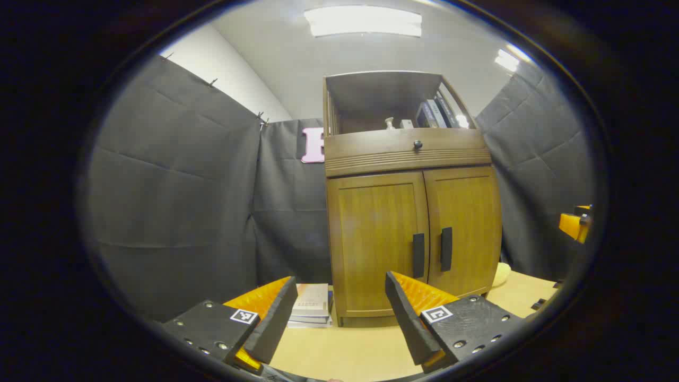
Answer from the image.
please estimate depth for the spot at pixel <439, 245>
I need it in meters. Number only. 0.383
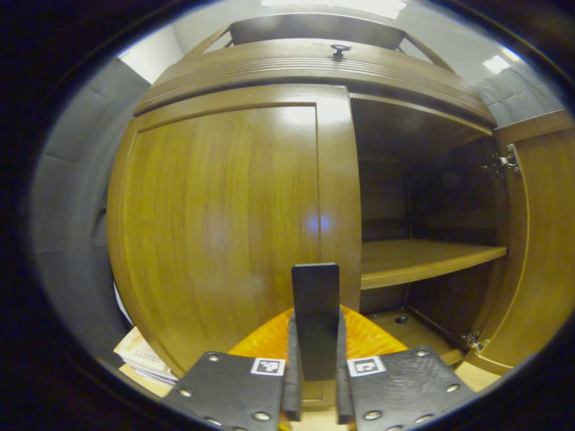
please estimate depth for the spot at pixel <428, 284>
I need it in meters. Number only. 0.383
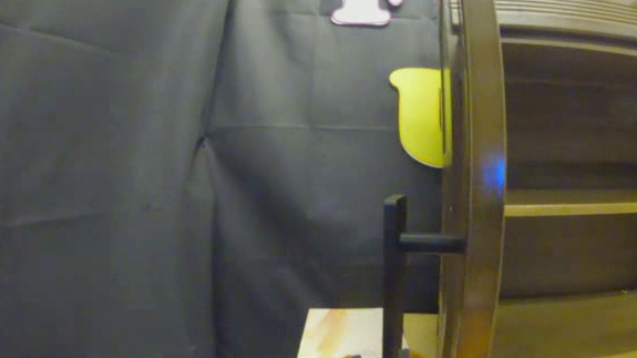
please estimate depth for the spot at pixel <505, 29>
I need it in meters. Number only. 0.357
